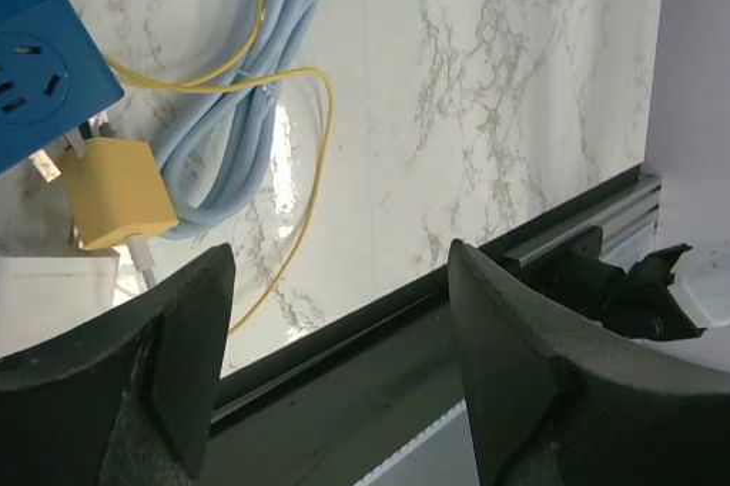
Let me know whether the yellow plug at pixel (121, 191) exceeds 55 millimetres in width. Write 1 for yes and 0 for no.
0
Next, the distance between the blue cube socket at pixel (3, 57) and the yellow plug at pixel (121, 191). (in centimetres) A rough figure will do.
I'd say 7 centimetres.
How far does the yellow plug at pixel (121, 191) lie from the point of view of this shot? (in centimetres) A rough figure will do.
It's about 24 centimetres away.
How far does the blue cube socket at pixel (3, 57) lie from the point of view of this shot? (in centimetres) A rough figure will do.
Maybe 18 centimetres.
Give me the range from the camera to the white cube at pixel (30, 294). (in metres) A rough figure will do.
About 0.23 metres from the camera.
